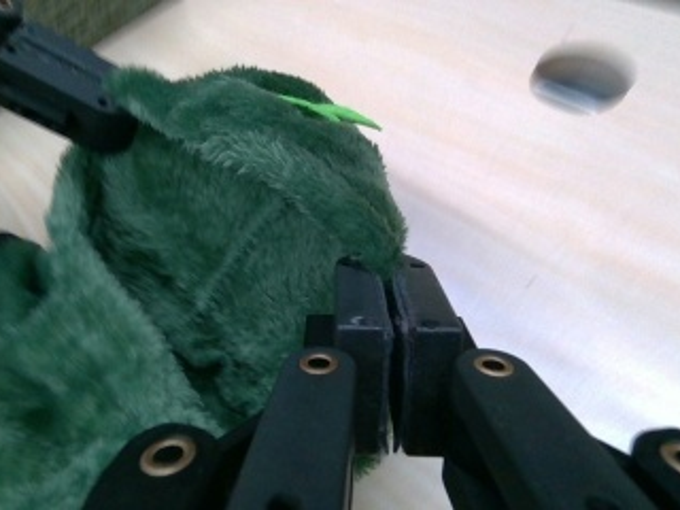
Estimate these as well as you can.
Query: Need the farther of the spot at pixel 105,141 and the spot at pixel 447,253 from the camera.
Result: the spot at pixel 447,253
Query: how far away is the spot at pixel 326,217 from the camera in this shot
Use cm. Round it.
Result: 10 cm
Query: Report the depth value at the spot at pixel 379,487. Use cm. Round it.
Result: 16 cm
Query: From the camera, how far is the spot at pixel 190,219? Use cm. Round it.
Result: 14 cm
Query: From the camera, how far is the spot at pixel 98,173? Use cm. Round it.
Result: 15 cm
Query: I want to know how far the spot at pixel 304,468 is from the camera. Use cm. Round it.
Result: 5 cm
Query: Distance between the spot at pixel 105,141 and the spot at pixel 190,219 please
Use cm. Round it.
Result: 4 cm
